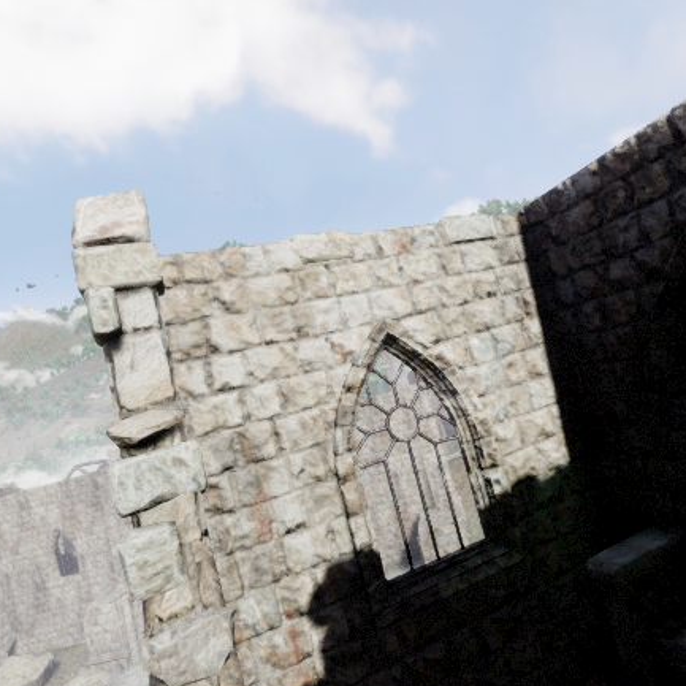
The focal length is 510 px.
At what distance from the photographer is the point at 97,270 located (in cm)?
404

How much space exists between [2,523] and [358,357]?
3699 cm

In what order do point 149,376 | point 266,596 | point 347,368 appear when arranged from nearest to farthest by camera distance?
1. point 149,376
2. point 266,596
3. point 347,368

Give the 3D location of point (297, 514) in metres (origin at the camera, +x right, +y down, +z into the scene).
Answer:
(-0.48, 1.86, 5.70)

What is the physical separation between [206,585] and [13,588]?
127 feet

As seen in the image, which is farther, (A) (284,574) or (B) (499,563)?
(B) (499,563)

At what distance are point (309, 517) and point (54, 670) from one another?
34158 millimetres

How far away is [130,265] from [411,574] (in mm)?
4625

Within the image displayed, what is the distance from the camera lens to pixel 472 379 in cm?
665

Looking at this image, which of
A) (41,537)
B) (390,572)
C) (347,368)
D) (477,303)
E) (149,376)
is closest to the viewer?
(149,376)

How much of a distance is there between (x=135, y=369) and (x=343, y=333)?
9.13 feet

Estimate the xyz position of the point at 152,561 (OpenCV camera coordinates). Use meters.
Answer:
(-1.14, 1.32, 3.26)

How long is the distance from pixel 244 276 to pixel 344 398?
6.04 ft

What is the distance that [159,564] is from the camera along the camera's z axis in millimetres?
3261

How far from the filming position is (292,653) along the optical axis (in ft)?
17.8

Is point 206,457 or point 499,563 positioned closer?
point 206,457

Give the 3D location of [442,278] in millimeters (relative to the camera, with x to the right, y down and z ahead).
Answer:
(1386, -900, 6807)

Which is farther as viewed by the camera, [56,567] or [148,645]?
[56,567]

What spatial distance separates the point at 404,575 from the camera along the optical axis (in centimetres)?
611

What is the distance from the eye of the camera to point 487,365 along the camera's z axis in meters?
6.76

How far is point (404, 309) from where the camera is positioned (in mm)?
6544

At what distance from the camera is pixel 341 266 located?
252 inches

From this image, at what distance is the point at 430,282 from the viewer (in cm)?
673
